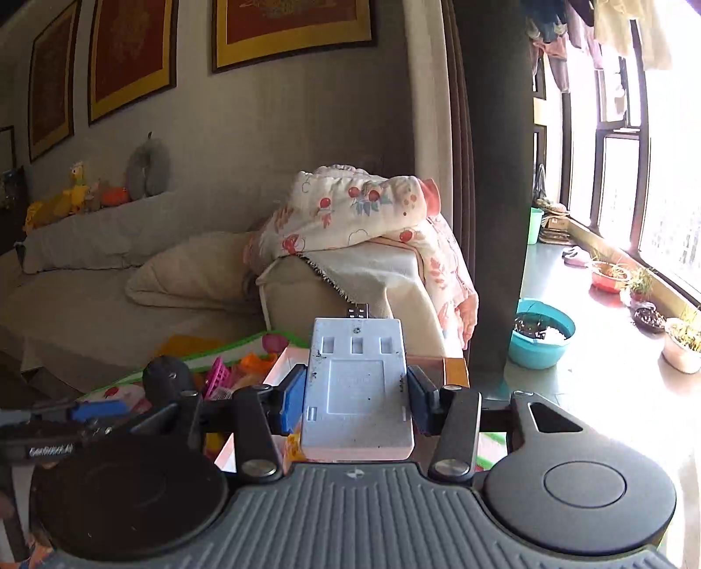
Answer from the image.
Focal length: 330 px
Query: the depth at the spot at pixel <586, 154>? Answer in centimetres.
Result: Roughly 237.0 cm
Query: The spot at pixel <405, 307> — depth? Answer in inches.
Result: Roughly 17.4 in
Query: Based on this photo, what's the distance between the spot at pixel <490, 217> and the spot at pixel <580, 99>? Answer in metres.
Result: Roughly 2.796 m
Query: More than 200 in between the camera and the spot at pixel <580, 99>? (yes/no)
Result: No
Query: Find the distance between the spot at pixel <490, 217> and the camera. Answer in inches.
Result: Roughly 34.0 in
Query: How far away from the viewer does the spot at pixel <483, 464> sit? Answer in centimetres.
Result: Roughly 27.8 cm
